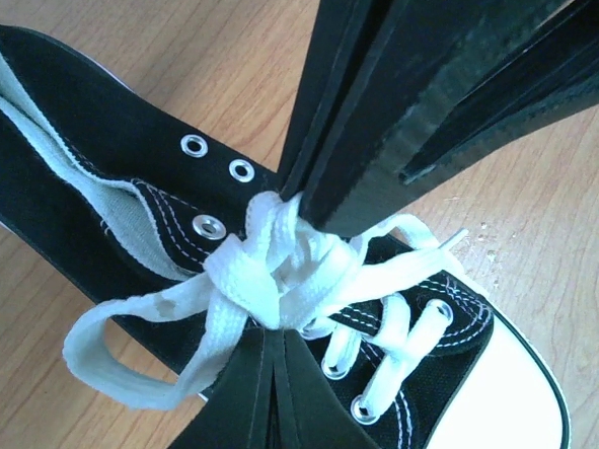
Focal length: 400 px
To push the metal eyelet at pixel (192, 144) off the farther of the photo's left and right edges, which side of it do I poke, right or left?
left
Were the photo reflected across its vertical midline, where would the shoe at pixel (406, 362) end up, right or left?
left
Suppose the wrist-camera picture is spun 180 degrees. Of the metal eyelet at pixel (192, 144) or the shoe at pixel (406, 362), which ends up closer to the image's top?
the shoe
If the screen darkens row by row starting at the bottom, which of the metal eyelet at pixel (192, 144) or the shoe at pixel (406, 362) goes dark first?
the shoe
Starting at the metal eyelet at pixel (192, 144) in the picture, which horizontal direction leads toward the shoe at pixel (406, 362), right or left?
right
